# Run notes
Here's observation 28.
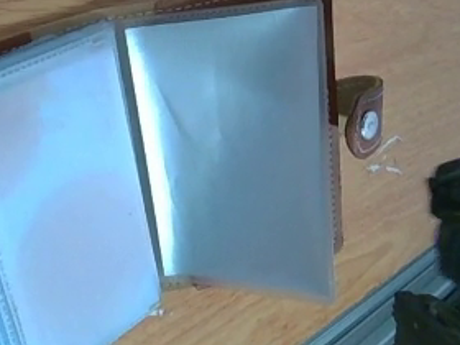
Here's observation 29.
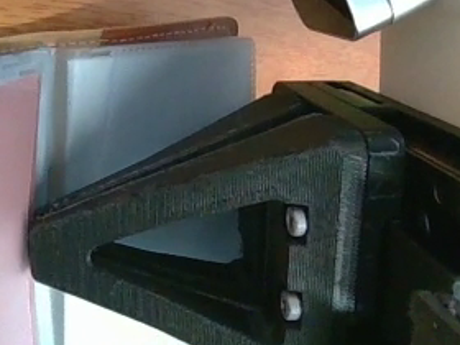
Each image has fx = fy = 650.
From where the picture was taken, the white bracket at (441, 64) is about 15.7 cm away.
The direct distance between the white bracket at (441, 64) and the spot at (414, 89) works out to 1.2 cm.
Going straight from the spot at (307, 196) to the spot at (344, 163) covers 1.0 cm.
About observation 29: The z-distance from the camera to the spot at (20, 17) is 14.6 cm.
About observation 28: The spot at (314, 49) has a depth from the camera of 18.9 cm.
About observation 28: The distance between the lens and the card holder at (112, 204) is 19.2 cm.
